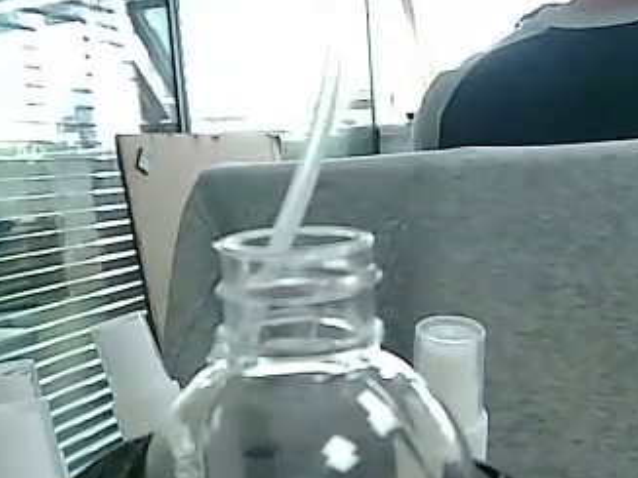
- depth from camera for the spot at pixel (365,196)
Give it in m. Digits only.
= 0.549
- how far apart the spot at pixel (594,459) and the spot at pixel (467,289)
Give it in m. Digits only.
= 0.127
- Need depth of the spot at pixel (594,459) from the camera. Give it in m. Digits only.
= 0.519
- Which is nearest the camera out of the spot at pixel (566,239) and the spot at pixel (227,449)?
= spot at pixel (227,449)
